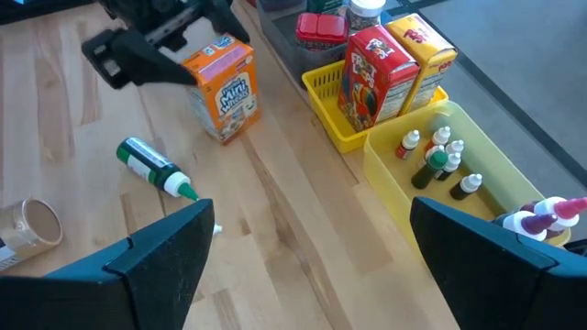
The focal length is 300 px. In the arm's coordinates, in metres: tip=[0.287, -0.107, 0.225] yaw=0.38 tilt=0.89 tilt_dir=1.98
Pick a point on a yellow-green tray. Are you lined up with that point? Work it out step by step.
Yellow-green tray: pixel (396, 194)
Where the gripper would land, going straight down: (310, 294)
Gap right in the picture ≈ 0.090 m
Gap up in the picture ≈ 0.088 m
Picture right, in the arm's axes = (cos(yaw), sin(yaw)) = (cos(0.38), sin(0.38)) = (0.929, 0.371)
Picture up, in the arm's axes = (-sin(yaw), cos(yaw)) = (-0.371, 0.929)
Move = gap right × picture right + gap up × picture up = 0.090 × (0.929, 0.371) + 0.088 × (-0.371, 0.929) = (0.051, 0.115) m
New position = tip + move = (0.287, -0.107) + (0.051, 0.115) = (0.338, 0.008) m
Distance to move = √(0.051² + 0.115²) = 0.126 m
Lined up (within 0.02 m)? 0.126 ≥ 0.02, so no
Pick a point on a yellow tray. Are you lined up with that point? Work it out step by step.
Yellow tray: pixel (320, 87)
Where the gripper would land, going straight down: (310, 294)
Gap right in the picture ≈ 0.022 m
Gap up in the picture ≈ 0.256 m
Picture right, in the arm's axes = (cos(yaw), sin(yaw)) = (cos(0.38), sin(0.38)) = (0.929, 0.371)
Picture up, in the arm's axes = (-sin(yaw), cos(yaw)) = (-0.371, 0.929)
Move = gap right × picture right + gap up × picture up = 0.022 × (0.929, 0.371) + 0.256 × (-0.371, 0.929) = (-0.075, 0.246) m
New position = tip + move = (0.287, -0.107) + (-0.075, 0.246) = (0.212, 0.139) m
Distance to move = √((-0.075)² + 0.246²) = 0.257 m
Lined up (within 0.02 m)? 0.257 ≥ 0.02, so no
